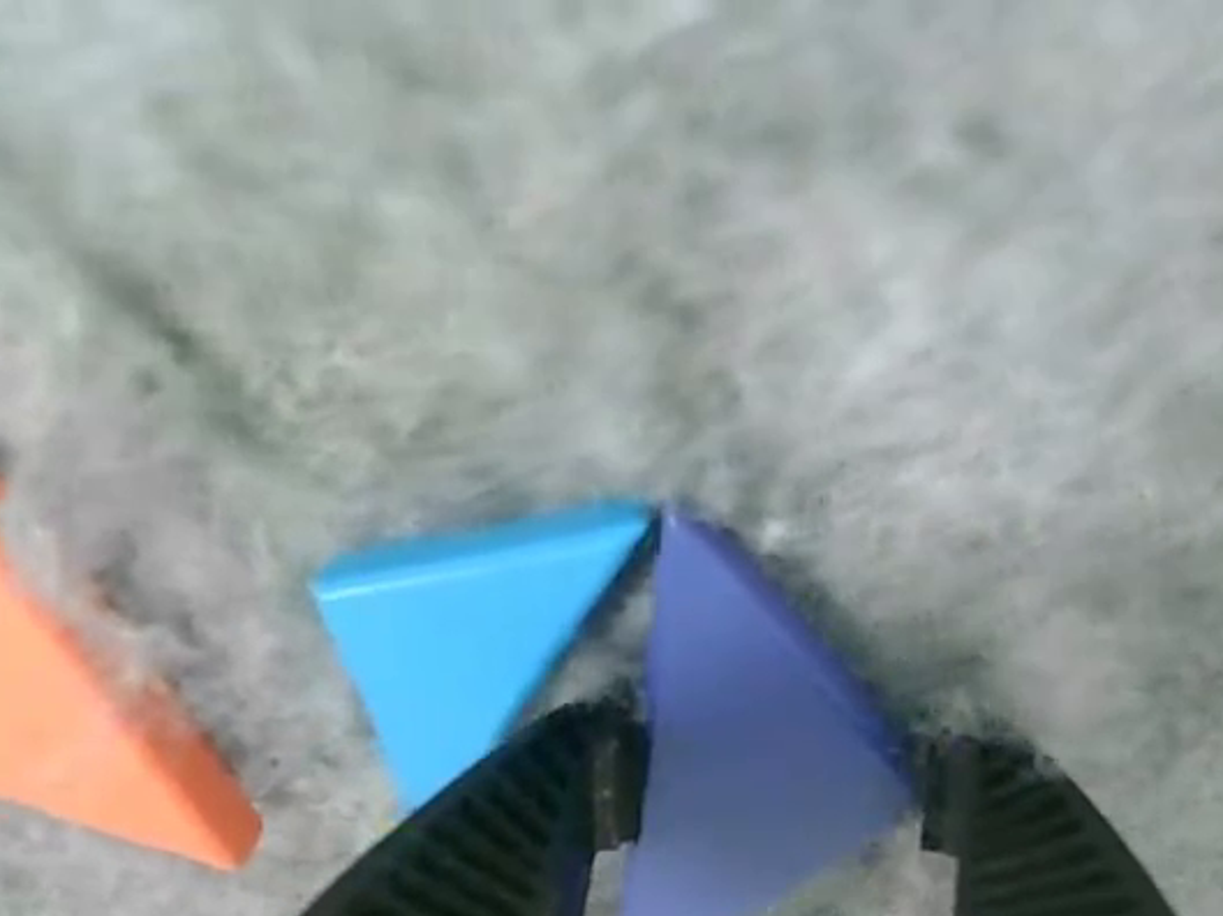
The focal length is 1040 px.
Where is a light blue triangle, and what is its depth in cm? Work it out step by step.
Location: (470, 632)
Opposite edges: (357, 690), (621, 578)
Size in pixels = √((621 - 357)² + (690 - 578)²) = 287 px
True size ≈ 3.1 cm
Depth = focal length · true size / size in pixels = 1040 · 3.1 / 287 = 11.2 cm
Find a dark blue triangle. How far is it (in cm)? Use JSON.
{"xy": [747, 741], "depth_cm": 11.2}
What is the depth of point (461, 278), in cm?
9.7
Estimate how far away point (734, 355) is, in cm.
10.0
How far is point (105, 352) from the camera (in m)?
0.102
